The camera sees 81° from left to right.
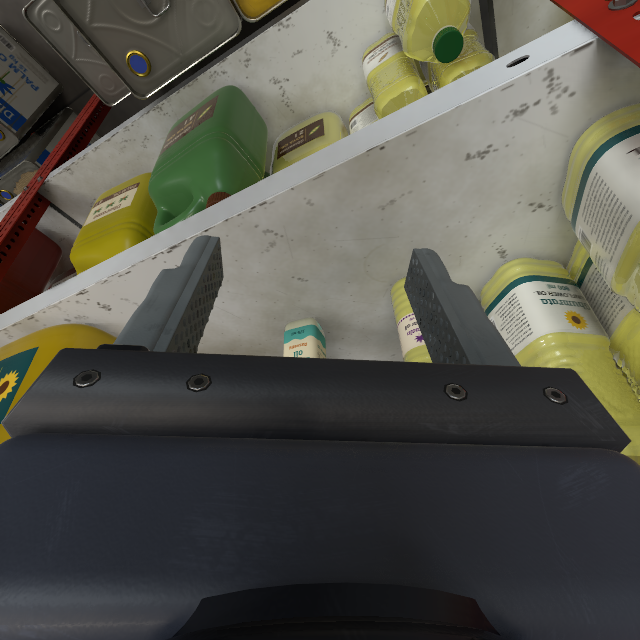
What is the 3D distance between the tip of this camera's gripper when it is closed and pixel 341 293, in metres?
0.250

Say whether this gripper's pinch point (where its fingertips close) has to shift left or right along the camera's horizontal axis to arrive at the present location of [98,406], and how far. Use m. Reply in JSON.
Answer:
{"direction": "left", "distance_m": 0.037}

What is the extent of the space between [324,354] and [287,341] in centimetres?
4.6

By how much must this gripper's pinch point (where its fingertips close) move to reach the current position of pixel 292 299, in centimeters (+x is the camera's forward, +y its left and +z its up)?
(25.4, 2.9, -0.2)

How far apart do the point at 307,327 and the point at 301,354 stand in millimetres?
35

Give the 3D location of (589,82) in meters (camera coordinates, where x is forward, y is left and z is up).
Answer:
(0.245, -0.178, 0.157)

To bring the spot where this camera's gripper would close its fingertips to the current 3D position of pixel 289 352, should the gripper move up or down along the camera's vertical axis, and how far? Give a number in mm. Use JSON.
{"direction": "down", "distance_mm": 62}

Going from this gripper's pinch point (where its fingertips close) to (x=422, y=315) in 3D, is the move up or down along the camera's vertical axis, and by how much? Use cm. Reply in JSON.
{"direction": "down", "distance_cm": 2.3}

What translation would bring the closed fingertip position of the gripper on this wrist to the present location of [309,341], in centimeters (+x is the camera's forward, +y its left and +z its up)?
(25.7, 1.0, -4.9)

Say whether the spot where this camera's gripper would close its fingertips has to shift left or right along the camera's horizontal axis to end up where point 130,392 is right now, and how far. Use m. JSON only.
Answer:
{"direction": "left", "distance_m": 0.033}

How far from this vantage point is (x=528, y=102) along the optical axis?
25.4 cm

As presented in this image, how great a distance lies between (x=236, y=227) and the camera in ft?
1.089

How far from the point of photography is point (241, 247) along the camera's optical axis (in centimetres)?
35.1

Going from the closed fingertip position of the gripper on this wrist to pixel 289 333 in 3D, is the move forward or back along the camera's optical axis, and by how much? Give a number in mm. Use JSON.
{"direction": "forward", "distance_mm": 274}

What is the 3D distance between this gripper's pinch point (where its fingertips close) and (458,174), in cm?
19.8

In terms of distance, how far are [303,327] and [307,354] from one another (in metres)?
0.038

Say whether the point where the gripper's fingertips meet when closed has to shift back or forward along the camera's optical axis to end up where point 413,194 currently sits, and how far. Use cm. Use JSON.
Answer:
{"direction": "forward", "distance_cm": 14.8}

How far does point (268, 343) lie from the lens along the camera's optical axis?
48.8cm

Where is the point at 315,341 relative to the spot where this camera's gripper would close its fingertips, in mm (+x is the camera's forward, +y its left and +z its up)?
(259, 4, -49)

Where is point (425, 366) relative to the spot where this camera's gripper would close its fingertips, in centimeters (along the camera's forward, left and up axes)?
(-8.3, -2.4, -3.5)
